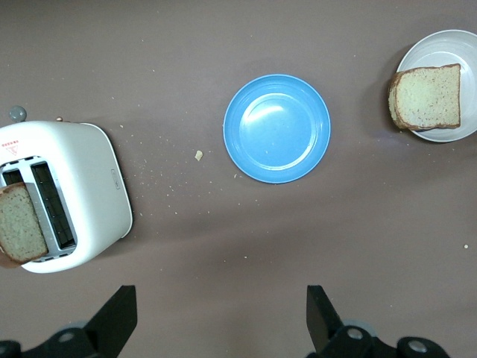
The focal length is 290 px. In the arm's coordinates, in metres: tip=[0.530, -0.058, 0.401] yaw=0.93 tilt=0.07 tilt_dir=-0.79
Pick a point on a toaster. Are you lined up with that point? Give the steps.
Toaster: pixel (83, 171)
Where the gripper would land: (238, 180)
Gap right in the image ~ -0.227 m
Gap up in the image ~ 0.038 m
Image right, in the arm's axes = (cos(yaw), sin(yaw)) = (cos(0.93), sin(0.93)) = (0.598, 0.802)
Image up, in the arm's axes = (-sin(yaw), cos(yaw)) = (-0.802, 0.598)
Move = gap right * image right + gap up * image up = -0.227 * (0.598, 0.802) + 0.038 * (-0.802, 0.598) = (-0.166, -0.159) m
New position = tip + move = (0.530, -0.058) + (-0.166, -0.159) = (0.364, -0.217) m
Distance to move = sqrt((-0.166)**2 + (-0.159)**2) = 0.230 m
Lined up (within 0.02 m)? 0.230 >= 0.02, so no
